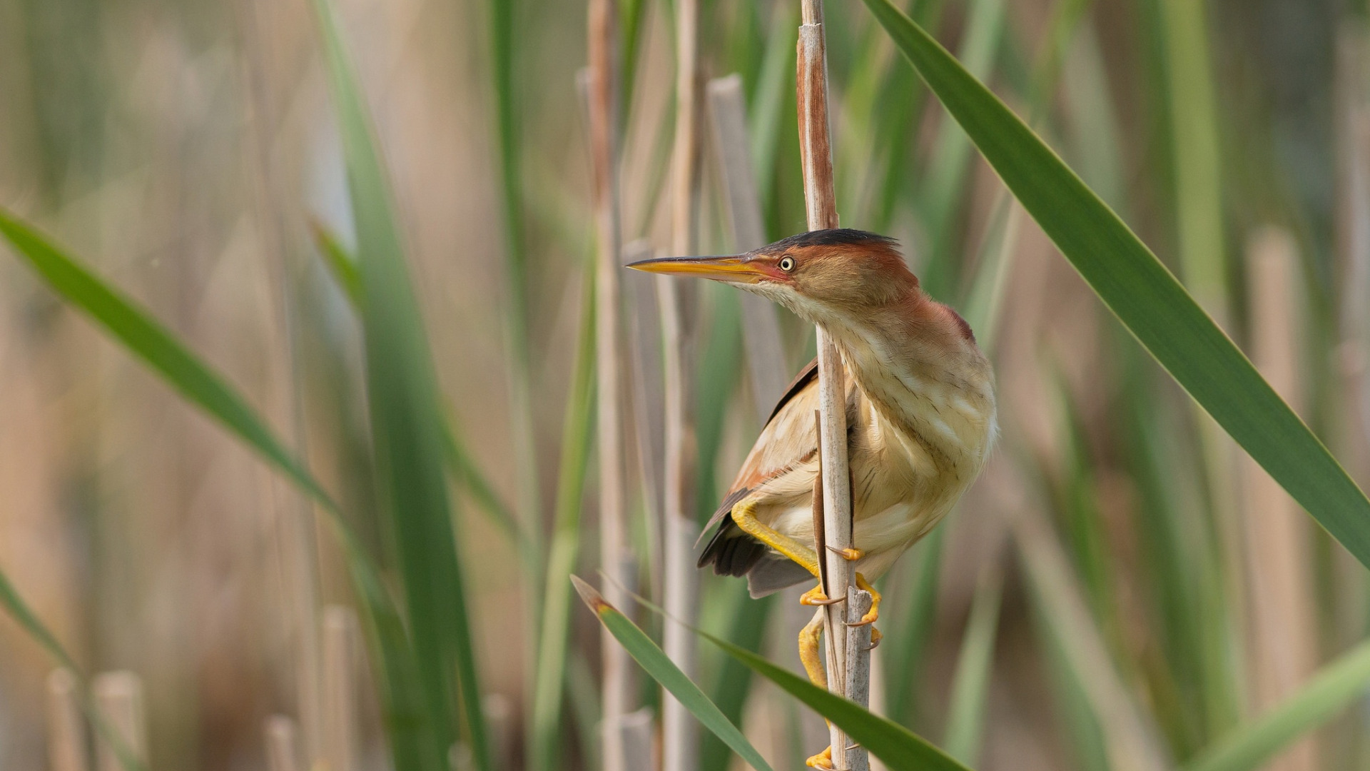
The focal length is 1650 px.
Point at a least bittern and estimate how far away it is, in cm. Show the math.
Position in the image: (885, 415)
Endpoints: (811, 764), (873, 233)
Size in pixels = sqrt((873 - 811)^2 + (764 - 233)^2) = 535 px
True size: about 19.0 cm
Depth = focal length * true size / size in pixels = 1650 * 19.0 / 535 = 58.6 cm
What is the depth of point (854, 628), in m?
0.568
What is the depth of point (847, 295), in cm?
54.1
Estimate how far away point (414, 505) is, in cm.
63.3
